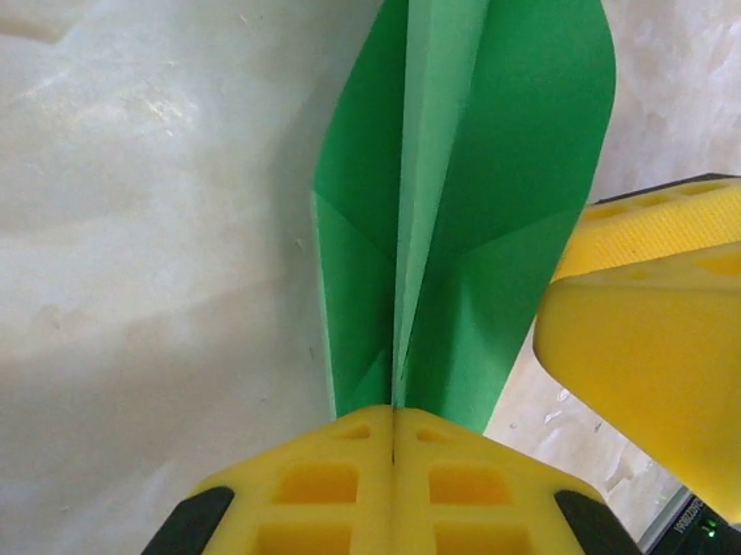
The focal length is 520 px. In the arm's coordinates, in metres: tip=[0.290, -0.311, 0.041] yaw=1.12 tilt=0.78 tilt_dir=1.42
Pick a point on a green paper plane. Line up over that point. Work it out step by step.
Green paper plane: at (464, 189)
Where the gripper would land: (334, 397)
Gap right in the image ≈ 0.026 m
Gap up in the image ≈ 0.041 m
Image right, in the arm's axes = (cos(yaw), sin(yaw)) = (cos(1.12), sin(1.12)) = (0.436, 0.900)
Image up, in the arm's axes = (-sin(yaw), cos(yaw)) = (-0.900, 0.436)
Move = gap right × image right + gap up × image up = 0.026 × (0.436, 0.900) + 0.041 × (-0.900, 0.436) = (-0.026, 0.041) m
Goal = tip + move = (0.290, -0.311) + (-0.026, 0.041) = (0.264, -0.270) m
Length of the move = √((-0.026)² + 0.041²) = 0.049 m
Lined up already (within 0.02 m)? 0.049 ≥ 0.02, so no
